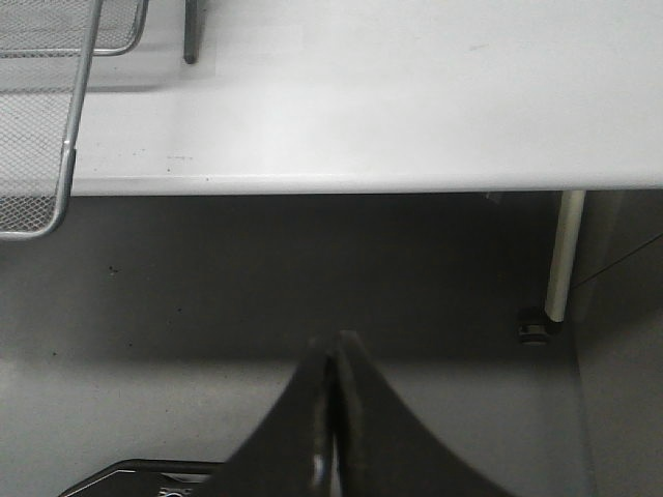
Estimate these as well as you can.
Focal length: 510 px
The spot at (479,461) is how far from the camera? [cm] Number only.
98.9
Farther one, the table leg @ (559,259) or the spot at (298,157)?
table leg @ (559,259)
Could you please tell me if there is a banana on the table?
No, there is no banana in view.
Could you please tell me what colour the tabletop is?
White
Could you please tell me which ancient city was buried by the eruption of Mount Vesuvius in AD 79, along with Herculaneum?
Pompeii
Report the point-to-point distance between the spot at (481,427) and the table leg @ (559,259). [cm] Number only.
36.1
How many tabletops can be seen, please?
One
